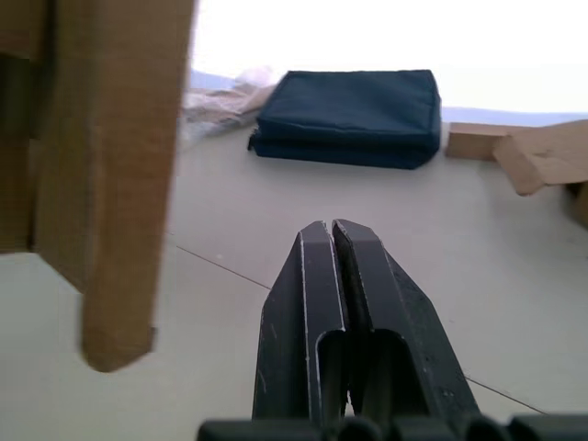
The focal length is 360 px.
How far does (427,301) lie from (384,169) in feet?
1.213

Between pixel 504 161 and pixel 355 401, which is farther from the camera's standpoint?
pixel 504 161

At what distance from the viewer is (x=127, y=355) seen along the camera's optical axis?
0.254 feet

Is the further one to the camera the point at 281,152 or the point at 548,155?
the point at 281,152

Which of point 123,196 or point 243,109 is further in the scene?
point 243,109

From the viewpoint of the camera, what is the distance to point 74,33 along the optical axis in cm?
7.0

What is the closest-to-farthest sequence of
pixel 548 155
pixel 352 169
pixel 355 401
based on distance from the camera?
pixel 355 401
pixel 548 155
pixel 352 169

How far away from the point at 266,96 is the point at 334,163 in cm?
20.9

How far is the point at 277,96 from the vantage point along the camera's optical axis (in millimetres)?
502

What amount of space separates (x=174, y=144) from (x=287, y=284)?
0.037 metres

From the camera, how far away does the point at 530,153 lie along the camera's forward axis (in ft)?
1.038

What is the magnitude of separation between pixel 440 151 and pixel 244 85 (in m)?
0.367

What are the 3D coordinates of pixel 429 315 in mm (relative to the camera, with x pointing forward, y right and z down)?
(65, 25, 18)

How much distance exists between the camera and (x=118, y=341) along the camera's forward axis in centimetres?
7.6

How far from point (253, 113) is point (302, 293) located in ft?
1.762

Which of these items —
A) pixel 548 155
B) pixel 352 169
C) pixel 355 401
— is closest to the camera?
pixel 355 401

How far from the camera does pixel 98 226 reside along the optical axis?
68 millimetres

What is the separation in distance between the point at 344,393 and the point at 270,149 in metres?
0.431

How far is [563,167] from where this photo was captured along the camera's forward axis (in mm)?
293

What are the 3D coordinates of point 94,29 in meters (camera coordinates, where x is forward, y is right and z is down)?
(0.066, -0.037, -0.035)

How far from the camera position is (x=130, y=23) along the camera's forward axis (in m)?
0.064

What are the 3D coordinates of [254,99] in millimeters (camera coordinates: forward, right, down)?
(574, -62, -190)

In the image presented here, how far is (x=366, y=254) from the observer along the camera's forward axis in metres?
0.072
